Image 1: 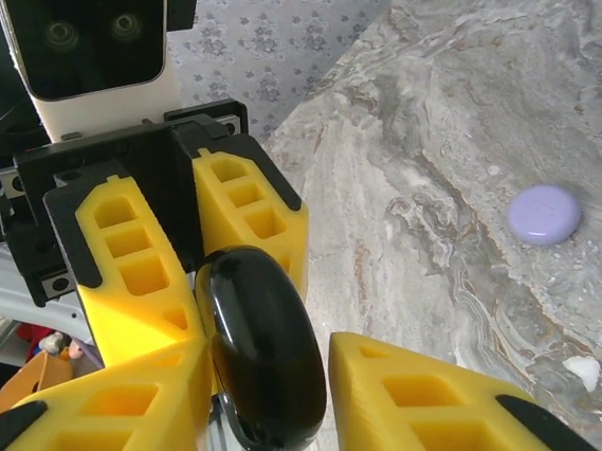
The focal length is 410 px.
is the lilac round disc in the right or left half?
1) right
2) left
1) right
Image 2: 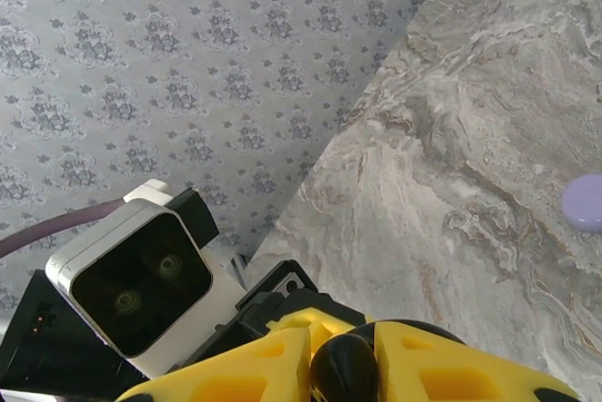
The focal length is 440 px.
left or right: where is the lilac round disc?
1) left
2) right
2) right
